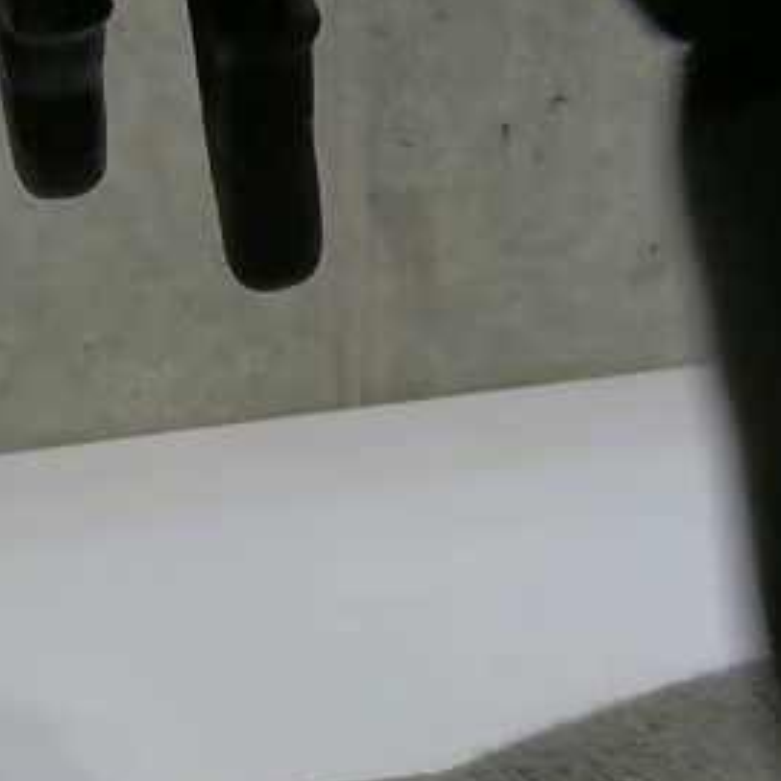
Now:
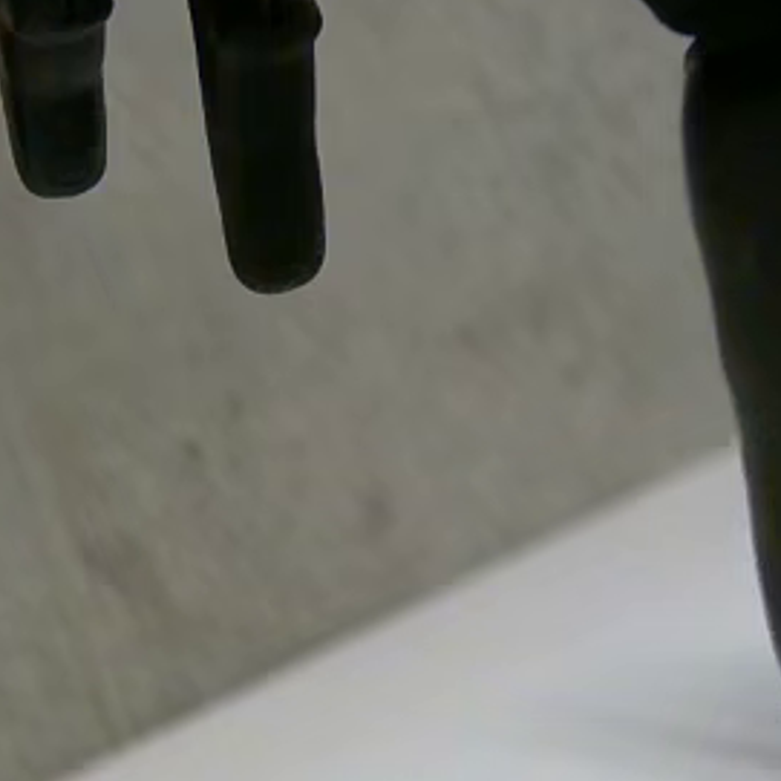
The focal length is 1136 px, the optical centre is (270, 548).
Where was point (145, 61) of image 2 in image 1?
out of view
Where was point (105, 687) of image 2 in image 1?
[349, 340]
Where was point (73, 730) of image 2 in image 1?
[308, 372]
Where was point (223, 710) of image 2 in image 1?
[453, 402]
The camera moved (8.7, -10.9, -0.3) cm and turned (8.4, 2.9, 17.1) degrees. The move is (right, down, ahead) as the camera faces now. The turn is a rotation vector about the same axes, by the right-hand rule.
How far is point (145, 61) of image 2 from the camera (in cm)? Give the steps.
Match in image 1: out of view, so can't triangulate
Estimated depth ≈ 65.9 cm
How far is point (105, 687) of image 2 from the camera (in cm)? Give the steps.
Match in image 1: (349, 340)
Lens distortion: small
With the camera's turn undone = (349, 340) rotated by (-8.4, -2.9, -17.1) degrees = (252, 501)
Disparity in y = 501 − 687 = -186 px
Pixels from centre = 501 − 548 = -47 px
Depth = (focal length × move down − pixels from centre × move ahead) ÷ disparity = (1136 × (-10.9) − (-47) × (-0.3)) ÷ (-186) = (-12382.4 − 14.1) ÷ (-186) = -12396.5 ÷ (-186) = 66.6 cm
